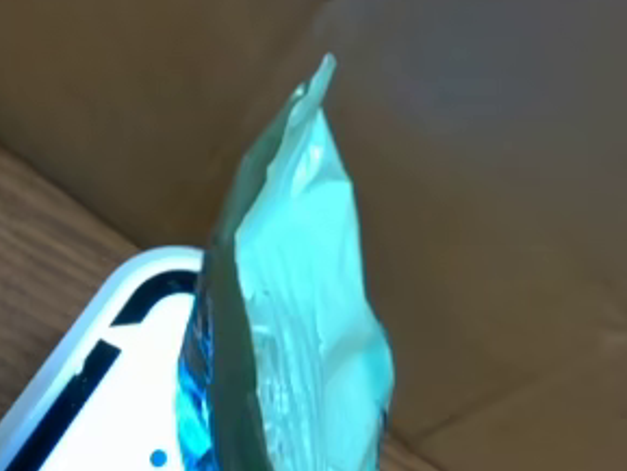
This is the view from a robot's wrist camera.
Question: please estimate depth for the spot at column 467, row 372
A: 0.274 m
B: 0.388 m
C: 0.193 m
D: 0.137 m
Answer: A

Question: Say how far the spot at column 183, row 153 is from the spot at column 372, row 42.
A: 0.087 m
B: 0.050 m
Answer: A

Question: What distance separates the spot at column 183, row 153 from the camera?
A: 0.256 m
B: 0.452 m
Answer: A

